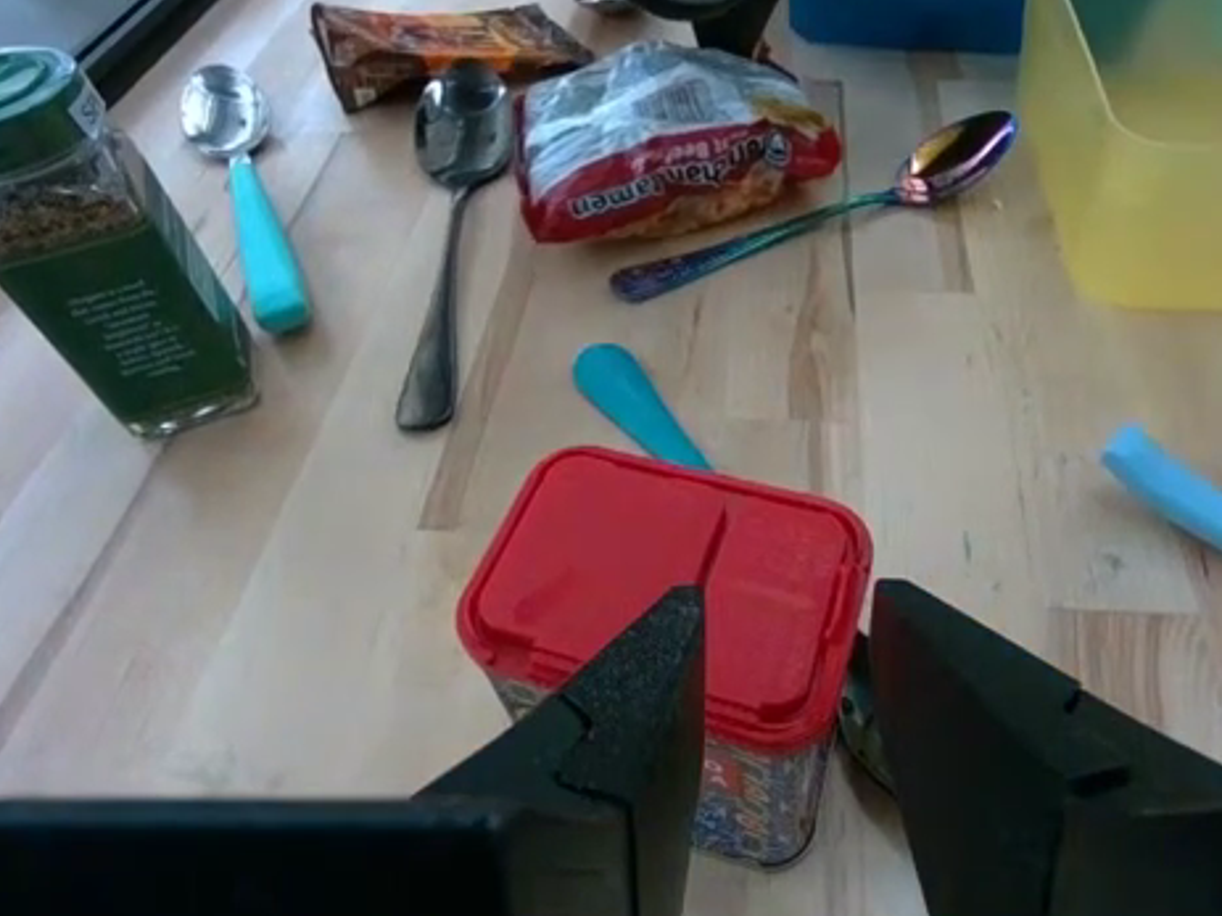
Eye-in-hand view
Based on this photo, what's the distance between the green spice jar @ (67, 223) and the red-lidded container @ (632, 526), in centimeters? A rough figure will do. Close to 19 cm.
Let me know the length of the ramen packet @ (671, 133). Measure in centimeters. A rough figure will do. It's 12 cm long.
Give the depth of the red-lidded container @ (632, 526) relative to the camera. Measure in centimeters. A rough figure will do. The depth is 15 cm.
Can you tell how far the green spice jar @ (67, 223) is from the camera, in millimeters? Estimated at 222 mm.
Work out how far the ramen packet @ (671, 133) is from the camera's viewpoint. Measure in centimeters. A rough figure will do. 31 cm.
